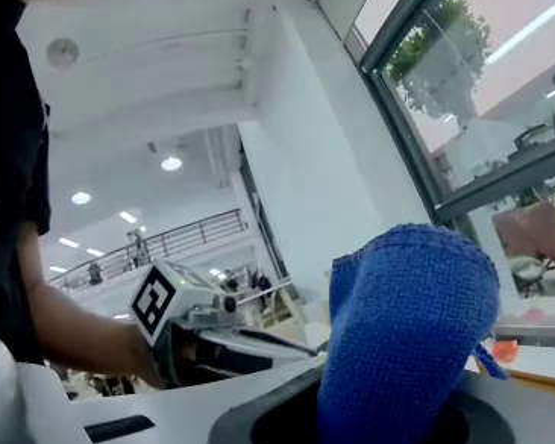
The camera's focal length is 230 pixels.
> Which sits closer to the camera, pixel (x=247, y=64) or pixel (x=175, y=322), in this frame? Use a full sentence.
In this photo, of pixel (x=247, y=64) and pixel (x=175, y=322), the one closer to the camera is pixel (x=175, y=322).
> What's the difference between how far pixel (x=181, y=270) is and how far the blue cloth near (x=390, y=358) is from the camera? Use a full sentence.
Along the viewing axis, pixel (x=181, y=270) lies beyond the blue cloth near (x=390, y=358) by 20.7 cm.
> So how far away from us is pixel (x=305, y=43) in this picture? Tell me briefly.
Pixel (x=305, y=43) has a depth from the camera of 107.1 cm.
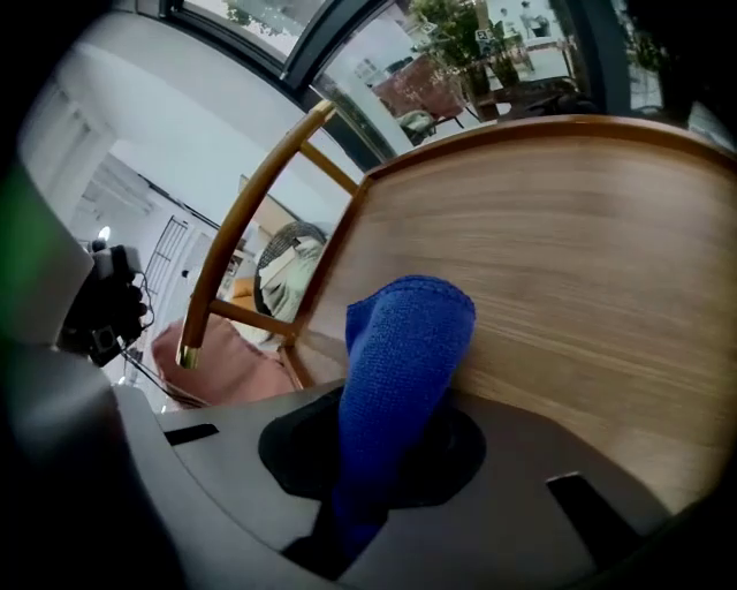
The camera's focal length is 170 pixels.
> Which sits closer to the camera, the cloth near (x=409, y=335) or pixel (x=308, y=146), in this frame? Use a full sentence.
In this photo, of the cloth near (x=409, y=335) and pixel (x=308, y=146), the one closer to the camera is the cloth near (x=409, y=335).
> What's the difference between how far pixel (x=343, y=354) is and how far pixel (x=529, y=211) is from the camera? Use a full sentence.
Along the viewing axis, pixel (x=343, y=354) lies beyond pixel (x=529, y=211) by 6.7 cm.
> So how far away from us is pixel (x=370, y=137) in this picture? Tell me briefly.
Pixel (x=370, y=137) has a depth from the camera of 65.8 cm.
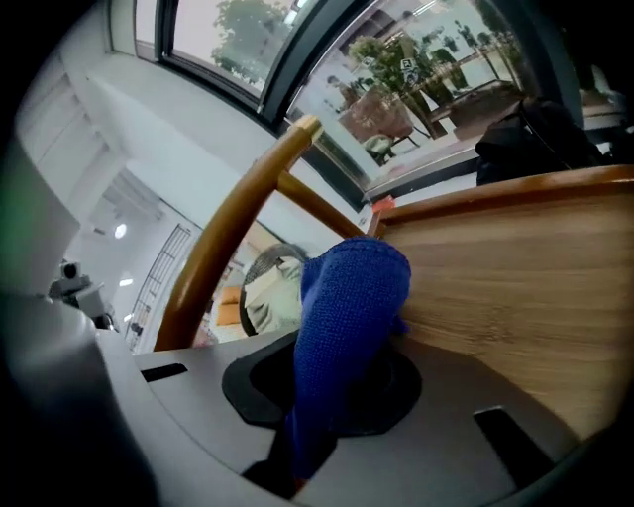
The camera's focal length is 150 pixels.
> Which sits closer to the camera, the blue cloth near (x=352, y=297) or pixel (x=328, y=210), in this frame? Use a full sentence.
In this photo, of the blue cloth near (x=352, y=297) and pixel (x=328, y=210), the one closer to the camera is the blue cloth near (x=352, y=297).
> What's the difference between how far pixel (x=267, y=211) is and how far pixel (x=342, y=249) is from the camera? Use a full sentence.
Along the viewing axis, pixel (x=267, y=211) lies beyond pixel (x=342, y=249) by 56.8 cm.
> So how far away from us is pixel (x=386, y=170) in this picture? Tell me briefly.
Pixel (x=386, y=170) has a depth from the camera of 80.4 cm.
